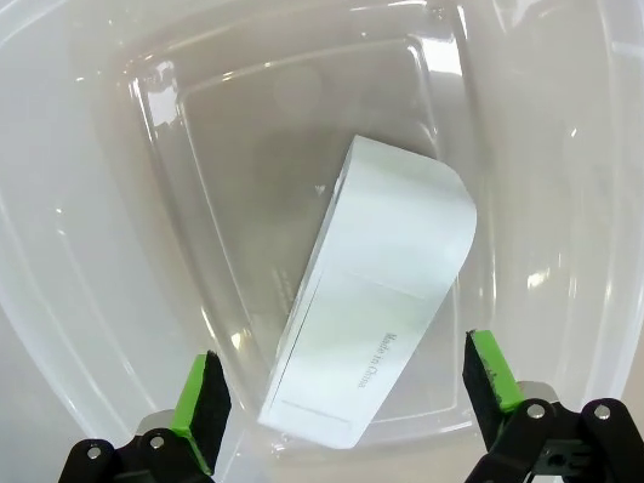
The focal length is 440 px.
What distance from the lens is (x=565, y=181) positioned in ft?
0.65

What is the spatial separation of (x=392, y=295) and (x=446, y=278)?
19 mm

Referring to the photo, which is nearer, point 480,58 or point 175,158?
point 480,58

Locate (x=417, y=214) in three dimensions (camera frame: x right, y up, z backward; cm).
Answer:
(3.0, 0.8, -13.5)

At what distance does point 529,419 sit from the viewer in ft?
0.31

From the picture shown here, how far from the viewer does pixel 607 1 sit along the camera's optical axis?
0.501 ft

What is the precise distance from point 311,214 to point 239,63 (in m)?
0.08

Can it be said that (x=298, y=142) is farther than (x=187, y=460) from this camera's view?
Yes

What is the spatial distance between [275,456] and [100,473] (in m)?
0.25

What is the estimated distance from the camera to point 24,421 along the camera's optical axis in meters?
0.34

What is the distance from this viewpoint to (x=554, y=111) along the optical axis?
181 mm

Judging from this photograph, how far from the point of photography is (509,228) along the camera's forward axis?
8.29 inches

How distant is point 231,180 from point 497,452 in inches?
6.49

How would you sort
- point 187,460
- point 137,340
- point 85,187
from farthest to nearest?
point 137,340 > point 85,187 > point 187,460

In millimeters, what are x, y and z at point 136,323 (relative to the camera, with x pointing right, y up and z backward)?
(-104, -47, -229)

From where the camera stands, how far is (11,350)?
0.941 ft

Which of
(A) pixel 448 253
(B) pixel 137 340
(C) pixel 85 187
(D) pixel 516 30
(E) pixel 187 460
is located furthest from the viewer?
(B) pixel 137 340

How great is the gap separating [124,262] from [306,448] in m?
0.19

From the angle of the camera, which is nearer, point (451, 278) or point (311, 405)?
point (451, 278)

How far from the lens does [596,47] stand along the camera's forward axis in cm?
16.4

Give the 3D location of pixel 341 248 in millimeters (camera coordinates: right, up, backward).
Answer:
(6, -2, -141)

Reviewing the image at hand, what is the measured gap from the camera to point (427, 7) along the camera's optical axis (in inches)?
6.47

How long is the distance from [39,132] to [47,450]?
36.1cm
